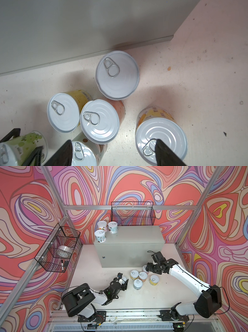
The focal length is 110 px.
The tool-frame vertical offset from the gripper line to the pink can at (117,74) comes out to 2.5 cm up.
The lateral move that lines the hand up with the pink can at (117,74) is 1.1 cm right.
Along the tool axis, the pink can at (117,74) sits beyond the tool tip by 9.9 cm.
